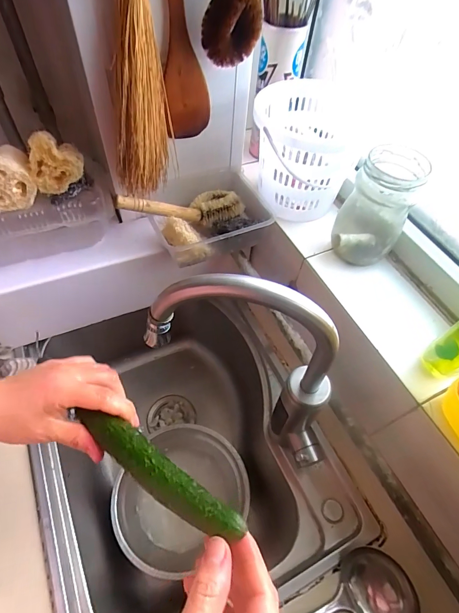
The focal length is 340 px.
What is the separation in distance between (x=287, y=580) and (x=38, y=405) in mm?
405

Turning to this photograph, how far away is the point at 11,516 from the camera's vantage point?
18.54 inches

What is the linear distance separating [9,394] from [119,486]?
0.445 meters

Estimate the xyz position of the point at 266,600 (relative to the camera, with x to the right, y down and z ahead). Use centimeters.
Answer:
(2.3, 18.2, 21.2)

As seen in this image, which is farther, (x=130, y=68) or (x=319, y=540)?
(x=319, y=540)

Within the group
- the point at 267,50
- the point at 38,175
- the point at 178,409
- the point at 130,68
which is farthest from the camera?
the point at 178,409

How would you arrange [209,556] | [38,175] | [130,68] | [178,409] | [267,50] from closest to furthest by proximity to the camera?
1. [209,556]
2. [130,68]
3. [38,175]
4. [267,50]
5. [178,409]

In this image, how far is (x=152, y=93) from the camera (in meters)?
0.425

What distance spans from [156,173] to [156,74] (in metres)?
0.126

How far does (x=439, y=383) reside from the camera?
416mm

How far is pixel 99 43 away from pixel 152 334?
608 millimetres

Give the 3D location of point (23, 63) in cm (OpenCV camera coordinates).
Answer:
(-33.6, -39.5, 55.8)

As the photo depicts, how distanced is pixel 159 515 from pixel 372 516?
1.303ft

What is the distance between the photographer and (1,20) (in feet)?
1.718

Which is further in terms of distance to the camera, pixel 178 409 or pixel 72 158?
pixel 178 409

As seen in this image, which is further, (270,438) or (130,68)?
(270,438)

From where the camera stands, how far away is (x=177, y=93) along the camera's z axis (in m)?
0.468

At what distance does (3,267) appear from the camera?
0.538m

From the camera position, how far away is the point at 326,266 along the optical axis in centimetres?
52.5

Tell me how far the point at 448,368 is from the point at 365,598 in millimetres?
305

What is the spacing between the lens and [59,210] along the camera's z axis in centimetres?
49.7

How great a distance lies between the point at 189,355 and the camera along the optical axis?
0.868m

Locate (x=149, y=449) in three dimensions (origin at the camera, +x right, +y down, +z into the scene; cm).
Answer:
(-6.8, 12.1, 29.1)
